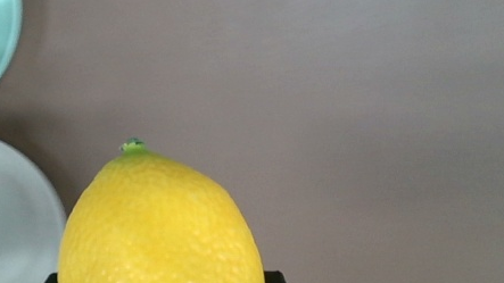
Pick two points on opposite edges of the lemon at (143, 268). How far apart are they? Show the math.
Real size: about 6.4 cm
Edge pixels: (58, 268), (262, 268)
Size in the image = 262 - 58 = 204 px
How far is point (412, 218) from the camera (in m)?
0.401
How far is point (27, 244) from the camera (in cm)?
37.8
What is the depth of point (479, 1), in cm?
37.6
